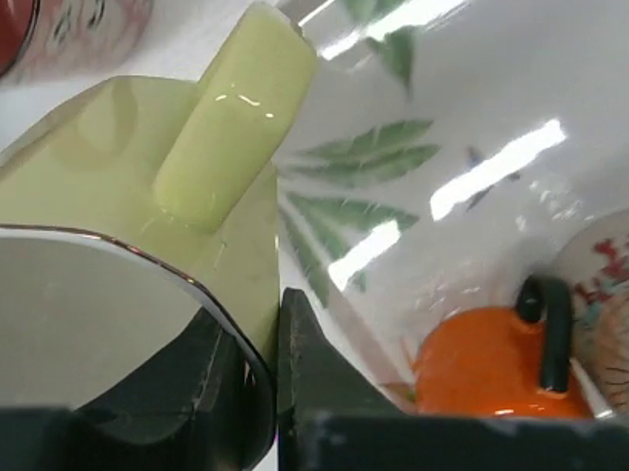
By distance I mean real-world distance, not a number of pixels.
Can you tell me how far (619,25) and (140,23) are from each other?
0.765 ft

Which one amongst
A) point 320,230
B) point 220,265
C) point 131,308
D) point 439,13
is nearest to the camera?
point 220,265

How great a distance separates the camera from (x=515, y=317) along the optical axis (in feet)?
1.072

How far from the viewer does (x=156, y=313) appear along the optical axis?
152 millimetres

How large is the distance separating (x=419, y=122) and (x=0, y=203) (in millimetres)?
244

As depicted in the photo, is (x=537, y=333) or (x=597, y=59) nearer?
(x=597, y=59)

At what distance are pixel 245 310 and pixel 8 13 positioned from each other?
0.281 metres

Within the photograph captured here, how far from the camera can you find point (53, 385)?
0.146m

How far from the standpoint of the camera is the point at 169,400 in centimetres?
7.9

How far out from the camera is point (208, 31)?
0.315 m

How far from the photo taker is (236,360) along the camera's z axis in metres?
0.098

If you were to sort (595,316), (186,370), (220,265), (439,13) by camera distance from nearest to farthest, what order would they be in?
(186,370) → (220,265) → (595,316) → (439,13)

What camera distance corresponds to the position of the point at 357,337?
0.358 metres

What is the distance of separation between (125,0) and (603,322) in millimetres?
260

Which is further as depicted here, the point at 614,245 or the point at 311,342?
the point at 614,245

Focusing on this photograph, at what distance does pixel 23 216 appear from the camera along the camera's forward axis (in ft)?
0.322

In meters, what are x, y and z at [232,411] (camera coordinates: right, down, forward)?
(-0.011, 0.024, 0.084)

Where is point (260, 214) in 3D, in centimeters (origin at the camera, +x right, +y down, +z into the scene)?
(-1.2, -0.5, 13.5)

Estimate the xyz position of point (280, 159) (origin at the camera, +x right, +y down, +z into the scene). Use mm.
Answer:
(-19, -41, 329)

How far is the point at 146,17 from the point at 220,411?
0.281 m

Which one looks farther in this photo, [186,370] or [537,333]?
[537,333]

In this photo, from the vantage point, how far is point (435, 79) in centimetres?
30.6

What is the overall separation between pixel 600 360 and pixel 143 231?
0.227m
